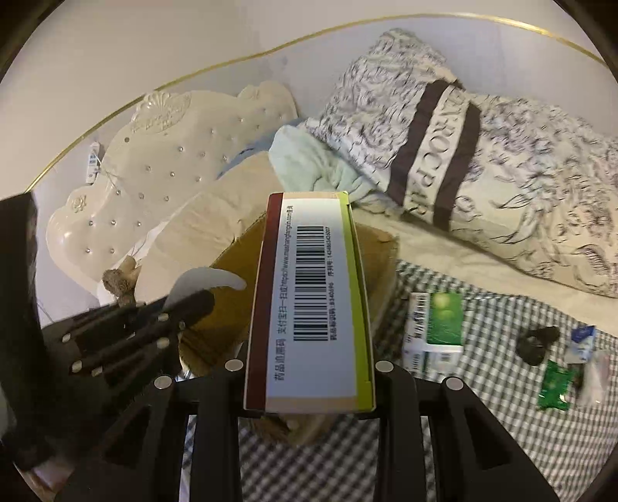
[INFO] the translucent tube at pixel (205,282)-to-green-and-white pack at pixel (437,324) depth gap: 9.2cm
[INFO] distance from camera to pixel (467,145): 30.8cm
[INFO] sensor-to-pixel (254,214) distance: 51.8cm
